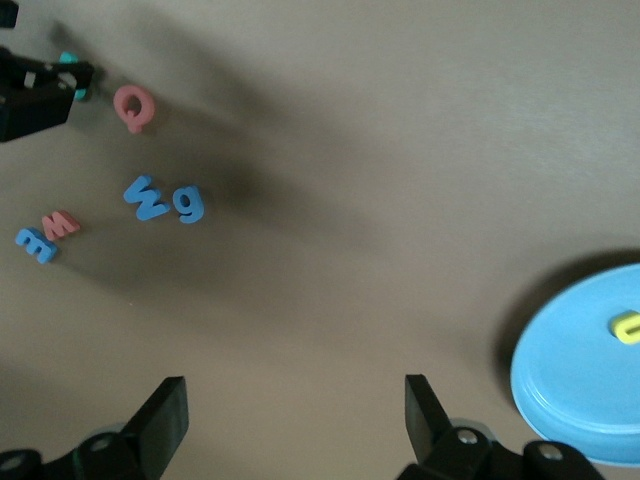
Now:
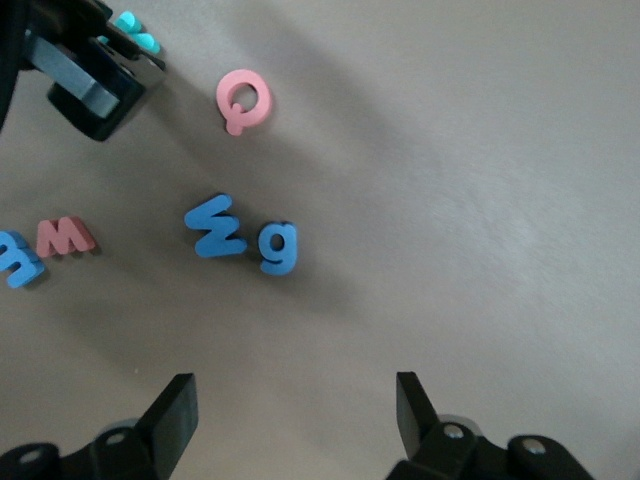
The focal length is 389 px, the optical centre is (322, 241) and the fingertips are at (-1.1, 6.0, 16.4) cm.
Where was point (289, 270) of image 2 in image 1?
[200, 217]
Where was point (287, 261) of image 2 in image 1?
[195, 212]
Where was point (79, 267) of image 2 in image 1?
[76, 242]
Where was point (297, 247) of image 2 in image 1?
[200, 200]
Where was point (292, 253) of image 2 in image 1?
[197, 205]
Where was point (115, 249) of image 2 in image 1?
[93, 226]
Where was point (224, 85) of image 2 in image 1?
[117, 99]
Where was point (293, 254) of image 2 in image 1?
[198, 206]
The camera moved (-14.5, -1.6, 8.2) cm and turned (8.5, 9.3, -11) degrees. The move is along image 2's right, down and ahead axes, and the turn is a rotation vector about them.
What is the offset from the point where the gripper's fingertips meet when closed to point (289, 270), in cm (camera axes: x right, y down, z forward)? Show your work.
In image 1: (200, 217)
Lens distortion: small
Corrected for the turn = (200, 217) rotated by (-8.5, -9.3, 11) degrees = (129, 244)
Disparity in x = 129 - 289 = -160 px
Pixels from centre = 129 - 322 = -193 px
Depth = (focal length * move right - pixels from centre * move ahead) / disparity = (389 * (-14.5) - (-193) * 8.2) / (-160) = (-5640.5 - (-1582.6)) / (-160) = -4057.9 / (-160) = 25.4 cm
Right of the camera = (x - centre x) * depth / focal length = (289 - 322) * 25.4 / 389 = -2.2 cm
Down from the camera = (y - centre y) * depth / focal length = (270 - 241) * 25.4 / 389 = 1.9 cm
Offset = (right, down, depth) - fingertips = (-2.2, 1.9, 25.4) - (-1.1, 6.0, 16.4) = (-1.1, -4.1, 9.0) cm
Would the fingertips close on that exact spot? no
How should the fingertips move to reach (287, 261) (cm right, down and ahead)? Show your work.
In image 1: (195, 212)
Lens distortion: small
Corrected for the turn = (195, 212) rotated by (-8.5, -9.3, 11) degrees = (125, 238)
Disparity in x = 125 - 287 = -162 px
Pixels from centre = 125 - 322 = -197 px
Depth = (focal length * move right - pixels from centre * move ahead) / disparity = (389 * (-14.5) - (-197) * 8.2) / (-162) = (-5640.5 - (-1615.4)) / (-162) = -4025.1 / (-162) = 24.8 cm
Right of the camera = (x - centre x) * depth / focal length = (287 - 322) * 24.8 / 389 = -2.2 cm
Down from the camera = (y - centre y) * depth / focal length = (261 - 241) * 24.8 / 389 = 1.3 cm
Offset = (right, down, depth) - fingertips = (-2.2, 1.3, 24.8) - (-1.1, 6.0, 16.4) = (-1.1, -4.7, 8.4) cm
Would the fingertips close on that exact spot? no
